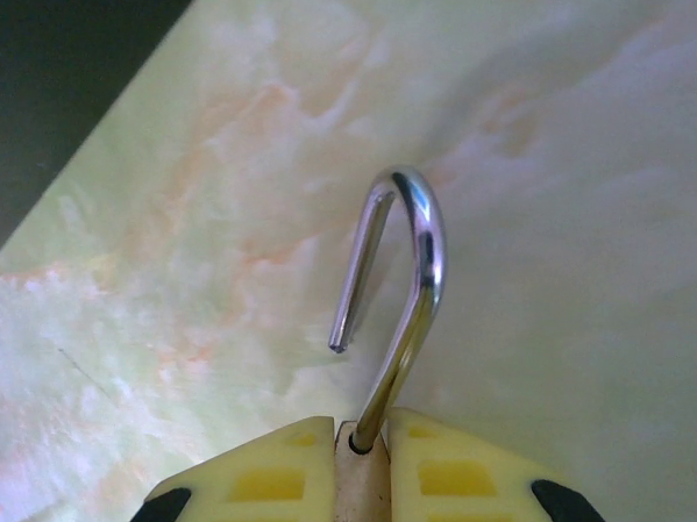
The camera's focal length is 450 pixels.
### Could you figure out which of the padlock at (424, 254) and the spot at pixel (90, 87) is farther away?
spot at pixel (90, 87)

